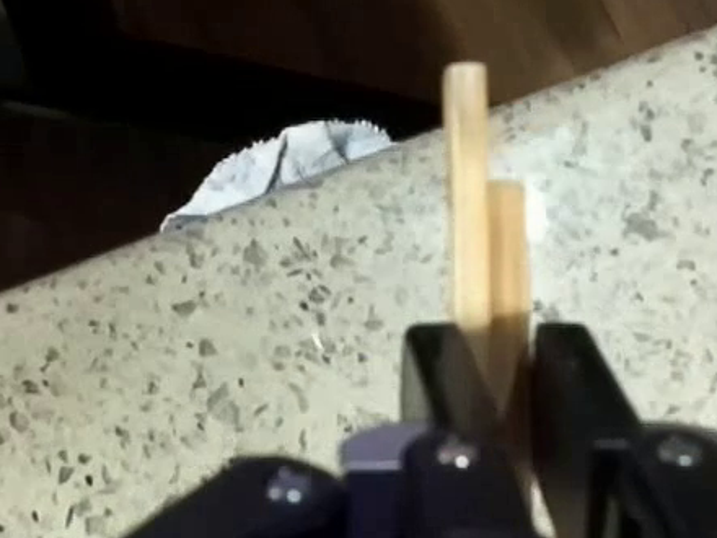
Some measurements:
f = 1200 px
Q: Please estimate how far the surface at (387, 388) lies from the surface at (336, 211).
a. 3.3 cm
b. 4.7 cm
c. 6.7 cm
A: b
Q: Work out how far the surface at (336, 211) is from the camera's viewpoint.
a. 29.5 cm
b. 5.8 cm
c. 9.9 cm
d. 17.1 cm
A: a
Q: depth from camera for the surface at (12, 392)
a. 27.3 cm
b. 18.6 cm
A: a
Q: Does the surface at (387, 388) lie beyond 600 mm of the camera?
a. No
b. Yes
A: a
